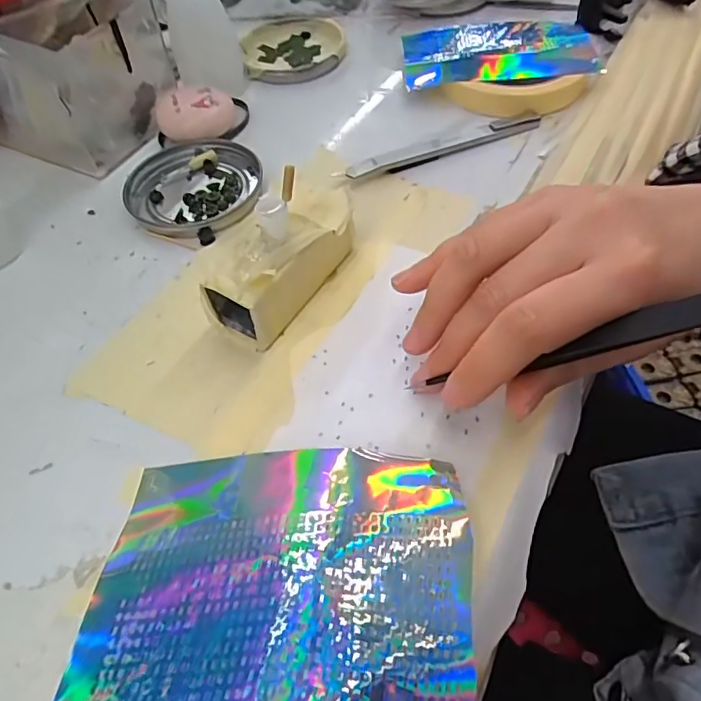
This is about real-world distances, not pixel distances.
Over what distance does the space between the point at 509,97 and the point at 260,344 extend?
226 millimetres

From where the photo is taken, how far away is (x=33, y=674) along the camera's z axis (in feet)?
0.58

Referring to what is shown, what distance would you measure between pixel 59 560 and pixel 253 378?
0.10 metres

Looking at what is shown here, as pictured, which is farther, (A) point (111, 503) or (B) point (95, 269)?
(B) point (95, 269)

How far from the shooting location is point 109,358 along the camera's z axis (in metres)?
0.25

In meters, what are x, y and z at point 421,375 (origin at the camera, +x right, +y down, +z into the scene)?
(0.029, 0.010, 0.218)

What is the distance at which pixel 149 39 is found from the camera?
0.33 metres

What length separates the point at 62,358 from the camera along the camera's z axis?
250 millimetres

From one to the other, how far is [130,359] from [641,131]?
30.8cm

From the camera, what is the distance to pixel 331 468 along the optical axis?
0.20 meters

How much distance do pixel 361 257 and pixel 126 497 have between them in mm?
157

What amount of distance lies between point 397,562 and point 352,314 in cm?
12.1

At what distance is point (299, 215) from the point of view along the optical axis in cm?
25.0

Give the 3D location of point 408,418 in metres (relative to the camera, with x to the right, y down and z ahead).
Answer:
(0.024, 0.028, 0.221)

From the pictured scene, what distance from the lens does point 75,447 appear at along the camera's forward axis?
8.85 inches

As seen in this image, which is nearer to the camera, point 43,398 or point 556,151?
point 43,398

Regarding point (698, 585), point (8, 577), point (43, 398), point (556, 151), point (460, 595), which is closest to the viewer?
point (460, 595)

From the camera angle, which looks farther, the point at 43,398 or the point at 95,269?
the point at 95,269

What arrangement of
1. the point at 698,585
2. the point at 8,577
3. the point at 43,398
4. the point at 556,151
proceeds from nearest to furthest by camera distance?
the point at 8,577, the point at 43,398, the point at 698,585, the point at 556,151

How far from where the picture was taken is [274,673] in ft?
0.47

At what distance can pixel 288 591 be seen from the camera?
161 millimetres

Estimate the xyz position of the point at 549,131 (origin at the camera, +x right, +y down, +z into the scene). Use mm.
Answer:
(122, -134, 328)
